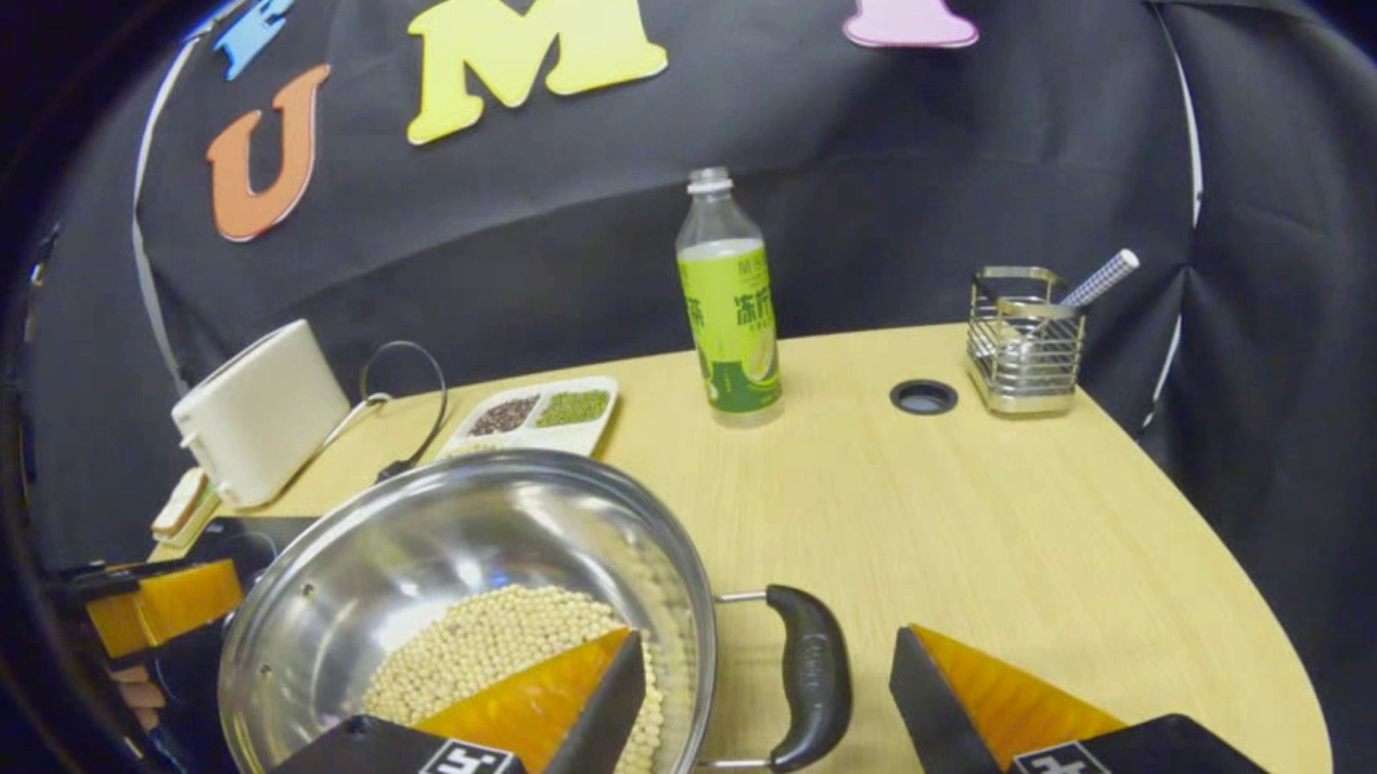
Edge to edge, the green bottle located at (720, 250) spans 6.0 cm.
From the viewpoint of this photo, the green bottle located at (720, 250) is 32.3 cm away.
